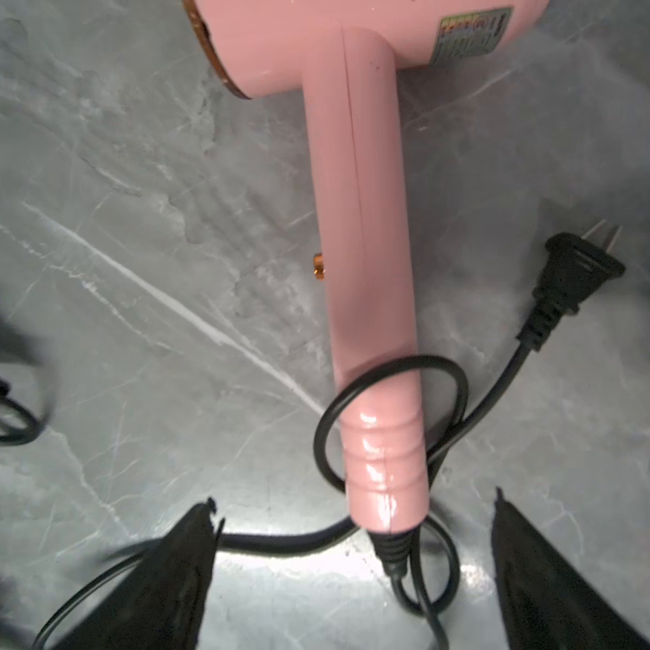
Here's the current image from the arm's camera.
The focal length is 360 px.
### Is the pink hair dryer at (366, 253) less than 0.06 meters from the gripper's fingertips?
No.

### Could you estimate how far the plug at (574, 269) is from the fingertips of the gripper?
Roughly 124 millimeters.

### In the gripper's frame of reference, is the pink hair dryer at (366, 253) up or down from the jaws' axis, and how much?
Up 50 millimeters.

